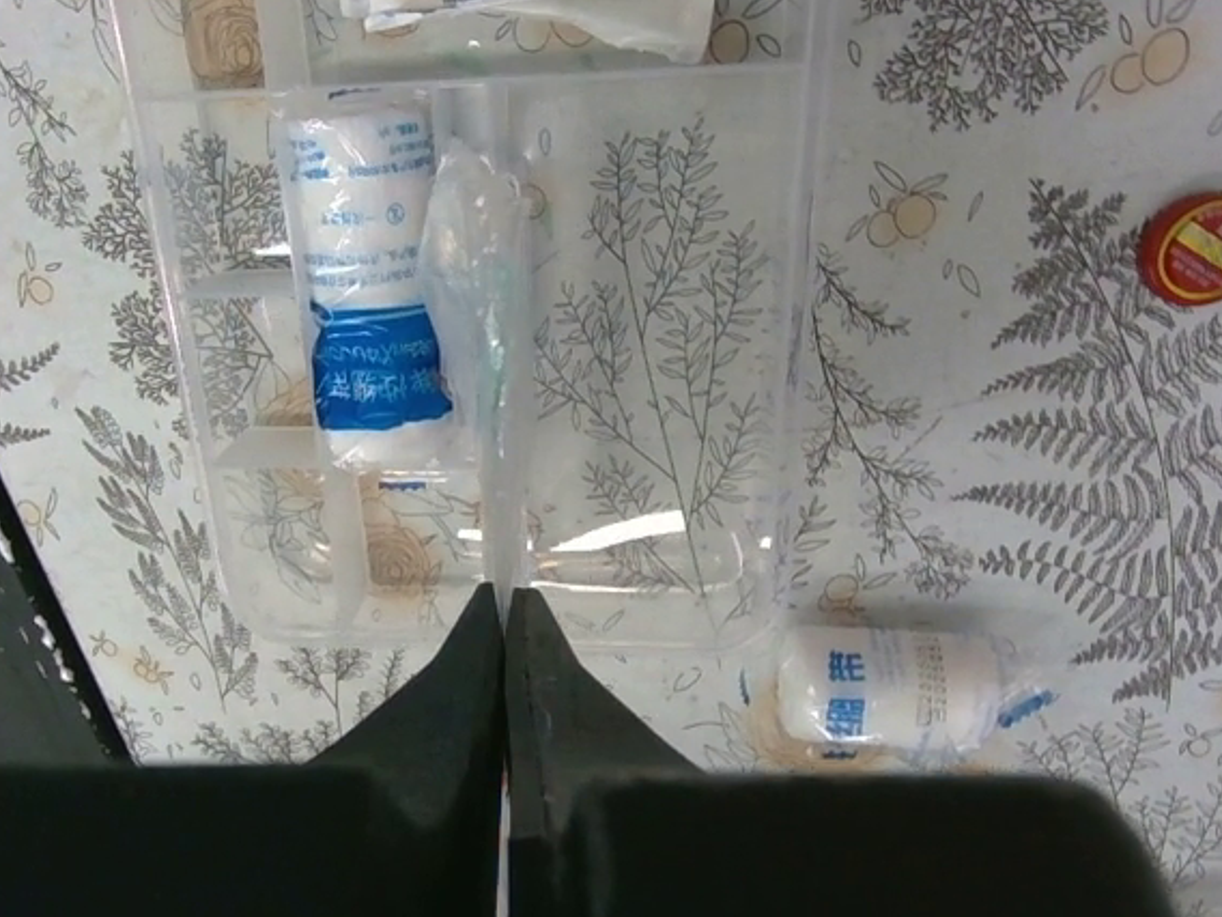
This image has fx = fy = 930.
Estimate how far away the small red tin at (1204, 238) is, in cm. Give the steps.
Physical size ~ 2.6 cm
Edge pixels: (1204, 194), (1204, 304)
Size in the image = 304 - 194 = 110 px
Distance = focal length * physical size / size in the image = 930 * 2.6 / 110 = 22.0 cm
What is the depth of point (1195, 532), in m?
0.250
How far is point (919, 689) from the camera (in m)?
0.246
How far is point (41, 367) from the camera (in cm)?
26.9
